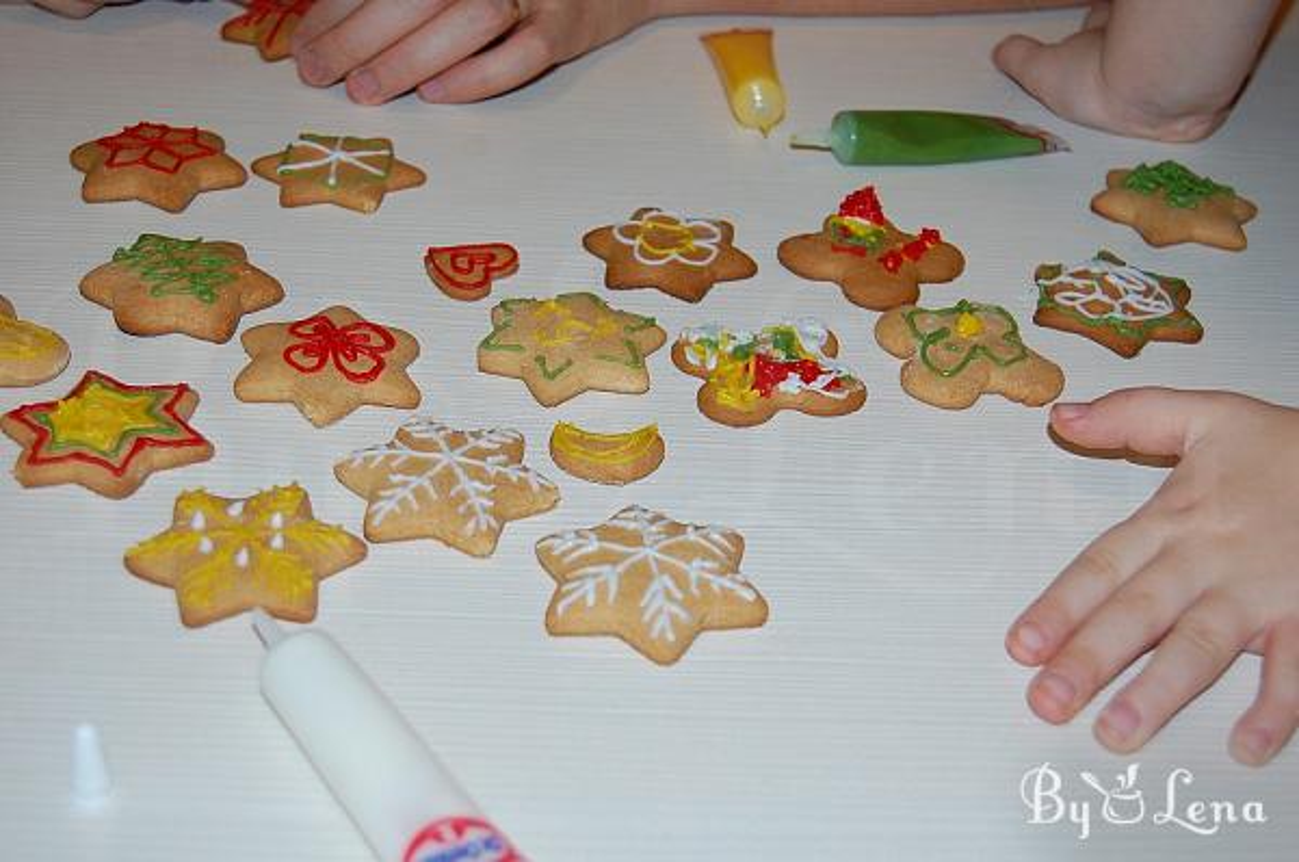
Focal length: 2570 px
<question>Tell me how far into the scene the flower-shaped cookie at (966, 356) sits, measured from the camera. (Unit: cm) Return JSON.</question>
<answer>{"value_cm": 93}</answer>
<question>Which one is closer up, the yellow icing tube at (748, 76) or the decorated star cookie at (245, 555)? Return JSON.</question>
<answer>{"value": "decorated star cookie"}</answer>
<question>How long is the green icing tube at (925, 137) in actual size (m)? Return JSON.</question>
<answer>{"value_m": 0.11}</answer>
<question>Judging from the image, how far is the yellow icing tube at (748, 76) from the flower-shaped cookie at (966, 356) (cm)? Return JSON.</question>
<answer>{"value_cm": 21}</answer>
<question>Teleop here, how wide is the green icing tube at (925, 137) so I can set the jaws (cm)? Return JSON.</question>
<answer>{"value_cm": 2}</answer>
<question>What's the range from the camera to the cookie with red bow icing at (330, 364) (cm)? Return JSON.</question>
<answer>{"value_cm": 89}</answer>
